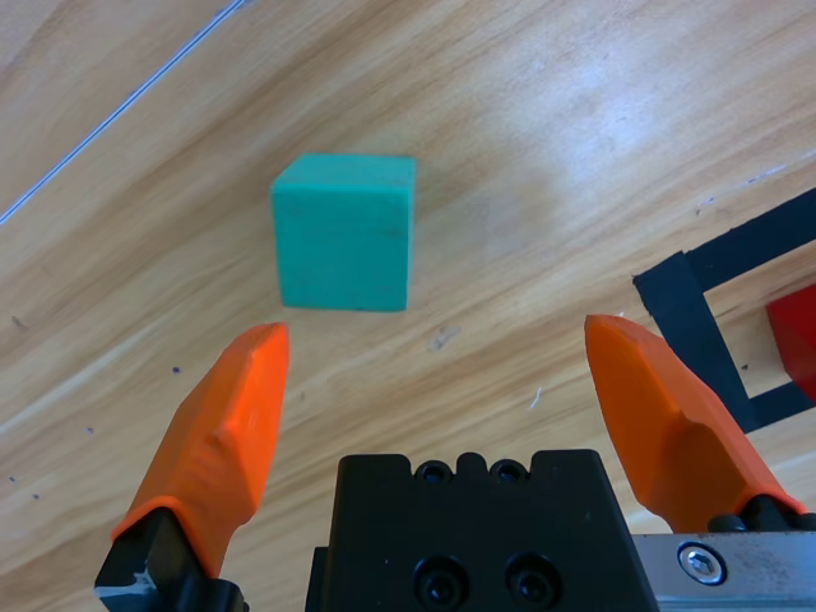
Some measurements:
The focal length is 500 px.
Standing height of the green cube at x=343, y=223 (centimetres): 4.1
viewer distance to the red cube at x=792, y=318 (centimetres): 18.4
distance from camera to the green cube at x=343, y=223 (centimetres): 14.5
